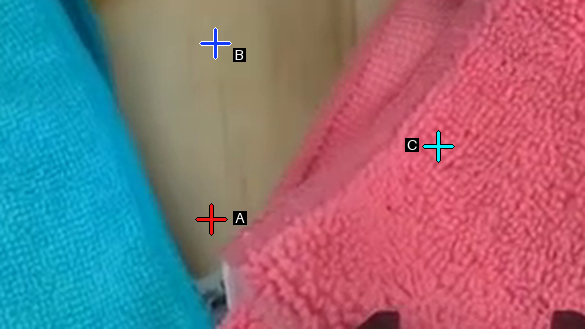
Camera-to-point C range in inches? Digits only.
5.1
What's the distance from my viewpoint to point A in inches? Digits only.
6.8
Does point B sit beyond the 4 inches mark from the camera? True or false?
True.
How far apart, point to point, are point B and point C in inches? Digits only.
3.4
